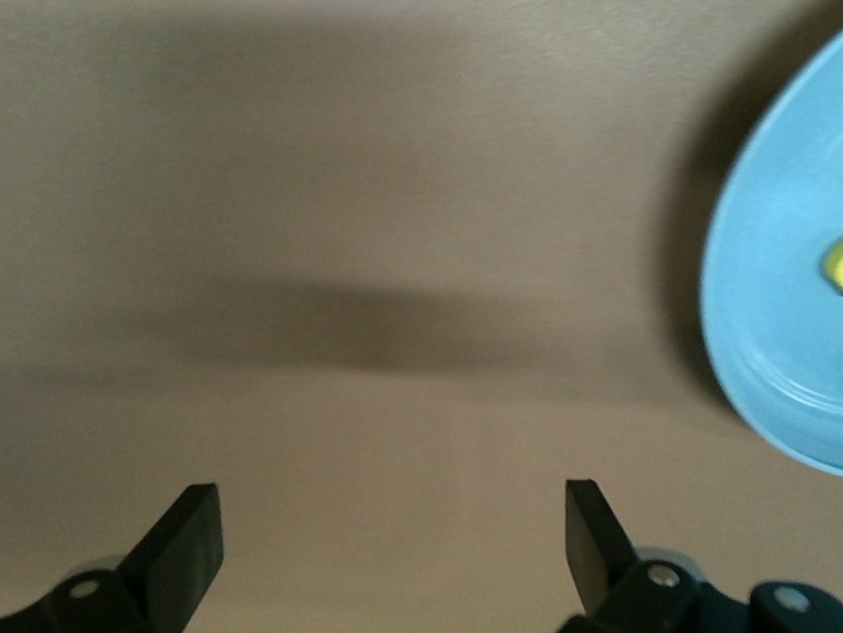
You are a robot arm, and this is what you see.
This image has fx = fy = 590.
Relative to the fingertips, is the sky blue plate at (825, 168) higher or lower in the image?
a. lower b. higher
b
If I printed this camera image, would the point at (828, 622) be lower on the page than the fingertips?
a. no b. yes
b
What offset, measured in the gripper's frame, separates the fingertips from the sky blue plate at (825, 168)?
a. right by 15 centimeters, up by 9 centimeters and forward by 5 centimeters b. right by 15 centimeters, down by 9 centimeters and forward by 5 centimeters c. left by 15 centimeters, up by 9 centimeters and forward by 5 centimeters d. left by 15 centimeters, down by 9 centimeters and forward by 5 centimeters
a
